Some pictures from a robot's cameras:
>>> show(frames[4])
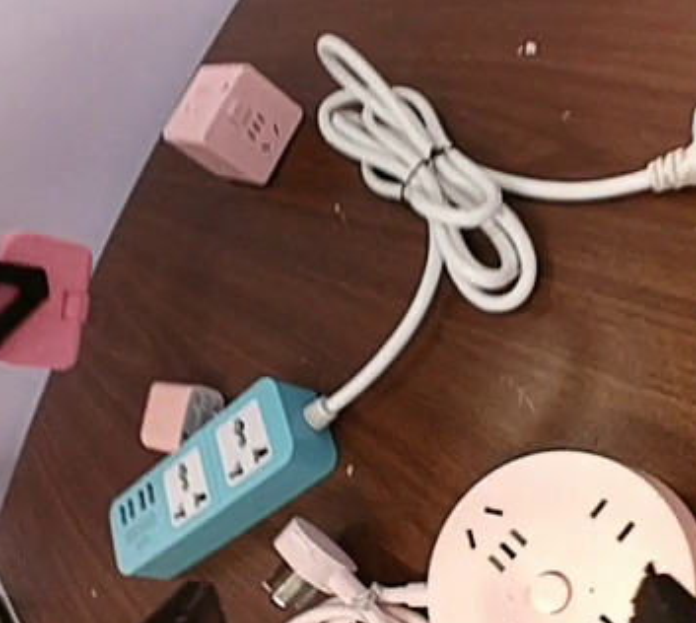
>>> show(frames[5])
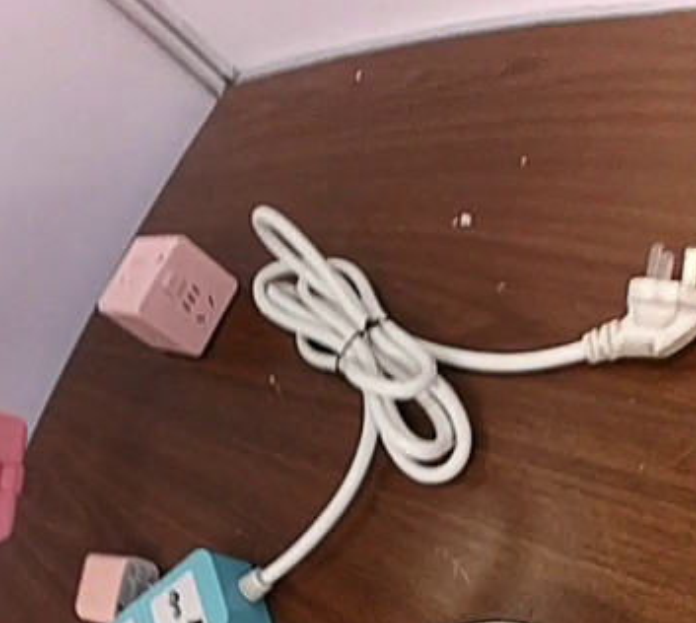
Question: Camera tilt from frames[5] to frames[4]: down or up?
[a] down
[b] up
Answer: a

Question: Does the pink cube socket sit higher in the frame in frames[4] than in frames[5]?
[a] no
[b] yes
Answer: b

